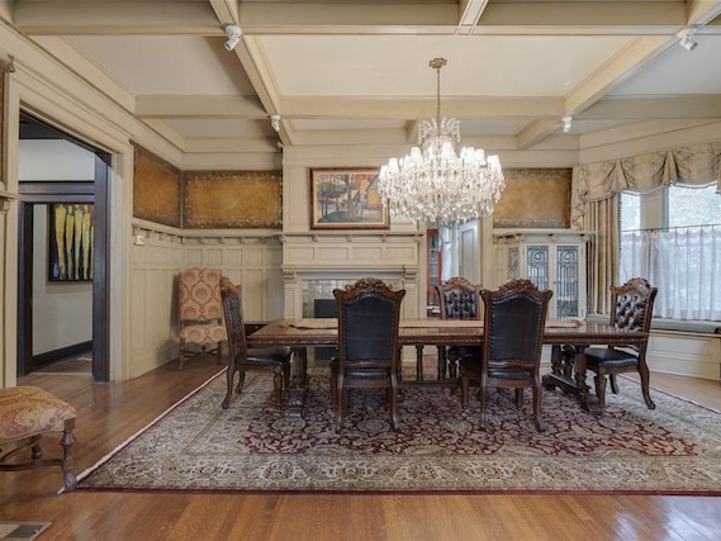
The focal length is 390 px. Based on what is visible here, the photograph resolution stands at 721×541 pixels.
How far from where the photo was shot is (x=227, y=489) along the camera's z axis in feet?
6.84

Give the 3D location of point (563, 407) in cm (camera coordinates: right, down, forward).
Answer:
(175, 118, 343)

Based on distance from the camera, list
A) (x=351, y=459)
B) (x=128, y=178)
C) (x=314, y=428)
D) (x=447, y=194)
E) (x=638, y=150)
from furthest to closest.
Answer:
(x=638, y=150) → (x=128, y=178) → (x=447, y=194) → (x=314, y=428) → (x=351, y=459)

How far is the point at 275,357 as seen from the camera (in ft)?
10.9

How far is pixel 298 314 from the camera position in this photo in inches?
214

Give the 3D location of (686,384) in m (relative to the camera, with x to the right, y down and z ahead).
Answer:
(3.37, 1.18, 4.15)

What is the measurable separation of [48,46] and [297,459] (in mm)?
3618

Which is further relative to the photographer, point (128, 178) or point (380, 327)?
point (128, 178)

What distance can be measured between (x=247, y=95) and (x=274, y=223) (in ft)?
6.65

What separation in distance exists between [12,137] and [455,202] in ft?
11.2

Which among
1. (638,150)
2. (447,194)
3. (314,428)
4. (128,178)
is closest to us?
(314,428)

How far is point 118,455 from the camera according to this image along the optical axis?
2450 millimetres

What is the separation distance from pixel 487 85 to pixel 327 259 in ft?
9.43

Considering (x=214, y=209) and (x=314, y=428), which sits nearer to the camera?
(x=314, y=428)

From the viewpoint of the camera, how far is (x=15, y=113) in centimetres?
276

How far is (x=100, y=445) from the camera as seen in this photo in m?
2.60

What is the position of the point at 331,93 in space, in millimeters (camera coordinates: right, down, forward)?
(-321, -1927, 4251)

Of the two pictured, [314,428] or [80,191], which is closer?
[314,428]

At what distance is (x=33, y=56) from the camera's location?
9.62 ft

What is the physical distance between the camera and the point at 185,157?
568 cm

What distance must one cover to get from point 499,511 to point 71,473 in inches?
88.4

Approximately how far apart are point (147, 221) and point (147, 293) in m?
0.88

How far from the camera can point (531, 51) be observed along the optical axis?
135 inches
